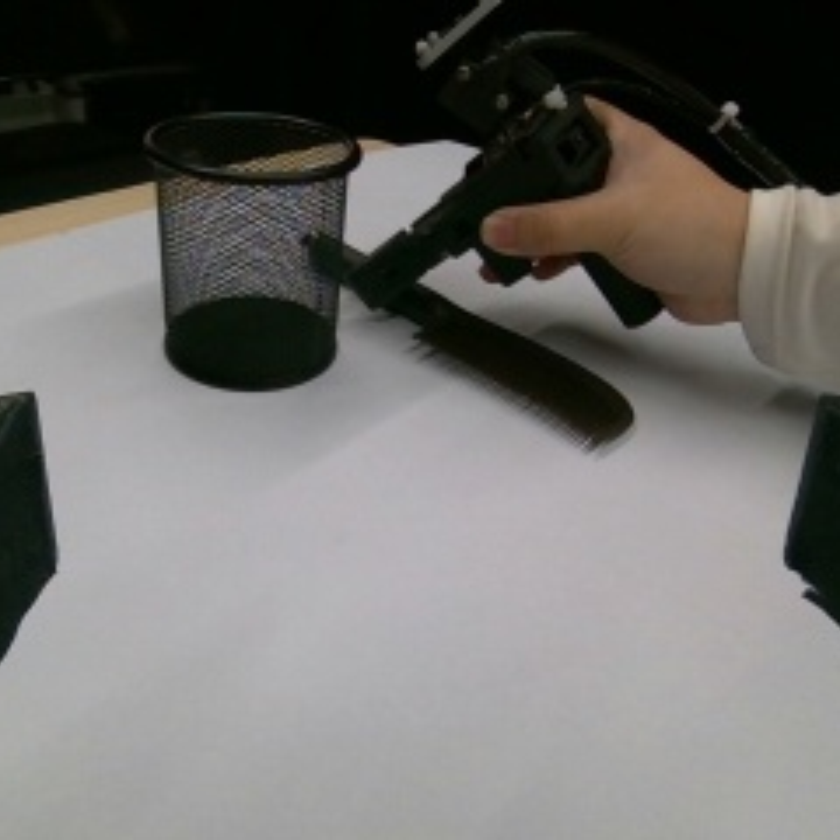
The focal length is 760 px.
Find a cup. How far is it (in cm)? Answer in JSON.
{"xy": [264, 180], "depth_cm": 28.4}
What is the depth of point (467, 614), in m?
0.247
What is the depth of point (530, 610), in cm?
25.0
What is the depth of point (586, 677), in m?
0.230
